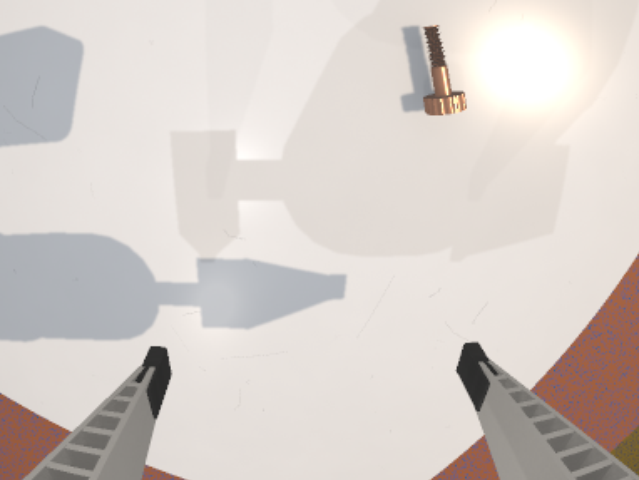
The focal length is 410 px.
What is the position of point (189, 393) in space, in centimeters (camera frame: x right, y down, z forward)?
(-6.2, 7.7, 18.3)

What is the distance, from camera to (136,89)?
123 millimetres

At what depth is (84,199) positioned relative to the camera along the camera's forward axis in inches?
5.44

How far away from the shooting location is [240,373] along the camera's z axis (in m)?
0.179

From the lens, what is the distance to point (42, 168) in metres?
0.131

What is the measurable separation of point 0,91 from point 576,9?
0.752 ft

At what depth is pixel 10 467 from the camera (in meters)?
0.224

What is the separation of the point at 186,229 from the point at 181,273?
19mm

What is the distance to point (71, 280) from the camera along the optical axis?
0.500 ft

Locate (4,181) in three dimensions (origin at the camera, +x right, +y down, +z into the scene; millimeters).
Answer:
(-130, -23, 131)

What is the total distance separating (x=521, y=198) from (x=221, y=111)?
121 millimetres

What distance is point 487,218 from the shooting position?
0.507 ft

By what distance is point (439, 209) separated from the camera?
15.1cm

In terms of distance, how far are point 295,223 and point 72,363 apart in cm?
13.7

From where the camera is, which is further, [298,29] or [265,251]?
[265,251]
